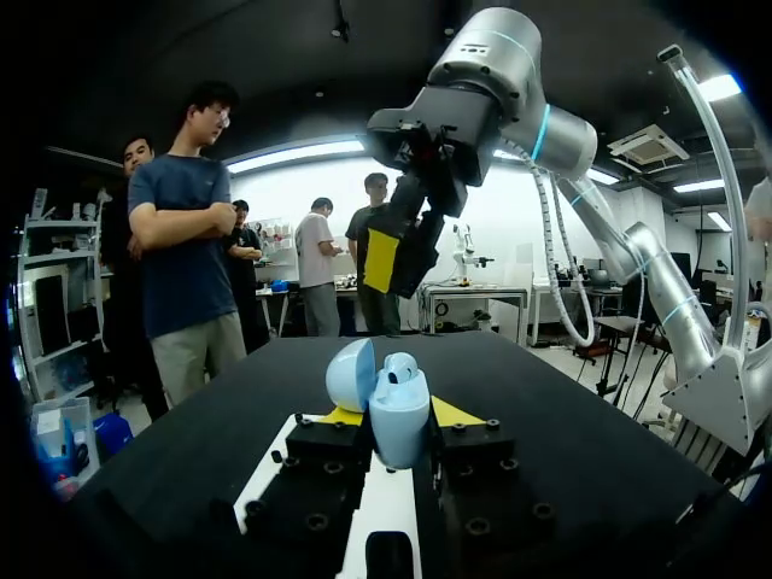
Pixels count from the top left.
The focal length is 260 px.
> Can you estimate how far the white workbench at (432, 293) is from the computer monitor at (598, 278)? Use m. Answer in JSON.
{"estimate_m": 1.868}
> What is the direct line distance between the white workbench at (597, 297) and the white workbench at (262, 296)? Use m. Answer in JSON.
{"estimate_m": 4.071}
